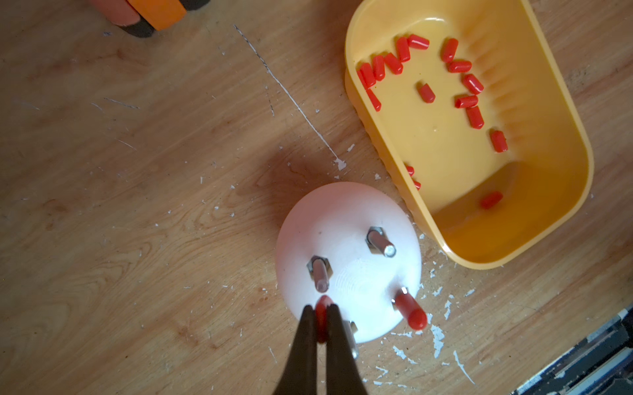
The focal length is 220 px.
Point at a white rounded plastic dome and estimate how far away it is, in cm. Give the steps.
Location: (328, 223)
Edges: (280, 231), (418, 286)
Apparent size = √((418 - 280)² + (286 - 231)²) = 149 px
Actual size ≈ 10.6 cm
Distance from the camera = focal length × actual size / apparent size = 220 × 10.6 / 149 = 15.7 cm
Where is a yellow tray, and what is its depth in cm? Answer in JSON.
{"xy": [425, 136], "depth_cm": 25.1}
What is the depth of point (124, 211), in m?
0.228
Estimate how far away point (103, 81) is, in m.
0.221
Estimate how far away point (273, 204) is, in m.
0.242
